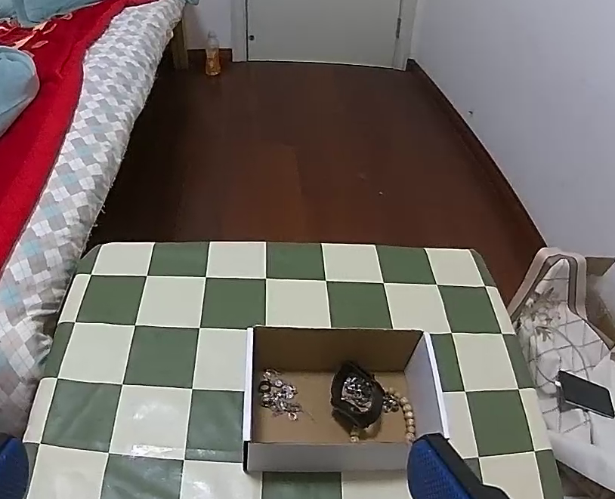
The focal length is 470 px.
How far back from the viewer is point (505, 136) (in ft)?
5.02

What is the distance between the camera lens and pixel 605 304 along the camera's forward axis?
3.130ft

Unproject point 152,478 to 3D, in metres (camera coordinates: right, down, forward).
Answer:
(-0.137, 0.211, 0.372)

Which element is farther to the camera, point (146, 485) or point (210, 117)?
point (210, 117)

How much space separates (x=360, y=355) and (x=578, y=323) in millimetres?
730

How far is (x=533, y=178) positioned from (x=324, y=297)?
1.12m

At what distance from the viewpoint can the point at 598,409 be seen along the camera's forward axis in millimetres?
750

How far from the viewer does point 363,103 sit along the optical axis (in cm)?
201.4

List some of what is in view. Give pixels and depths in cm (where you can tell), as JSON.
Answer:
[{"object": "open cardboard box", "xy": [344, 457], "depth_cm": 37.5}, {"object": "black watch", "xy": [356, 391], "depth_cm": 44.0}, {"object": "beaded bracelet", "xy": [404, 406]}]

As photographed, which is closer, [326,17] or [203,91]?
[203,91]

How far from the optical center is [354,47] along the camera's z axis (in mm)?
2296

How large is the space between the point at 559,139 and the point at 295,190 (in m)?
0.85

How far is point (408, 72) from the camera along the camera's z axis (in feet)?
7.89

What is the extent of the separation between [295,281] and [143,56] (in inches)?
36.99

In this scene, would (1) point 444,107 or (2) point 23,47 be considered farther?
(1) point 444,107

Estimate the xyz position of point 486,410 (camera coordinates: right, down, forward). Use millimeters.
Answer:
(207, 170, 468)

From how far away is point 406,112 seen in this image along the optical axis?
2.00 m

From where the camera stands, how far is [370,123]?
187.5 centimetres
